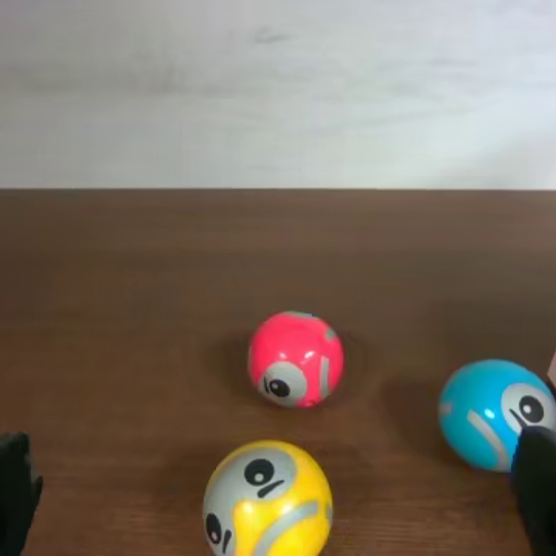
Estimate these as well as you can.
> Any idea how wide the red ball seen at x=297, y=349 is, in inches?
2.2 in.
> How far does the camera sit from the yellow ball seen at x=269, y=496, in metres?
0.203 m.
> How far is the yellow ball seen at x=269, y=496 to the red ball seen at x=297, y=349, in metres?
0.101 m.
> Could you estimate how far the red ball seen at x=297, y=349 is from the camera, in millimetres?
291 mm.
